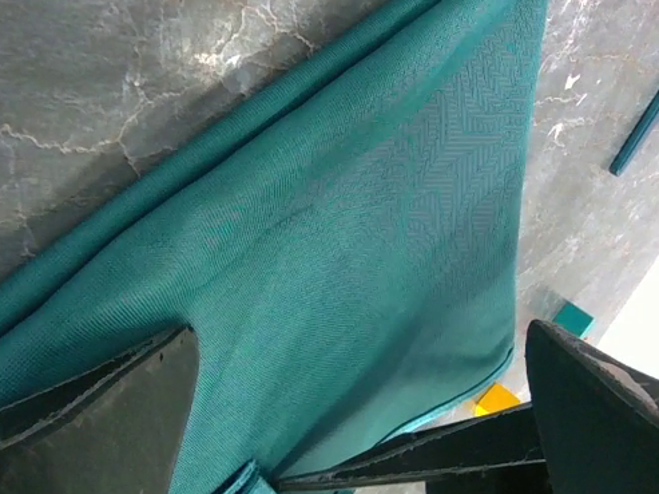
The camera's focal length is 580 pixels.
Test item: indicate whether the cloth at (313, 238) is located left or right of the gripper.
Left
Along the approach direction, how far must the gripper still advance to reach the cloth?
0.029 meters
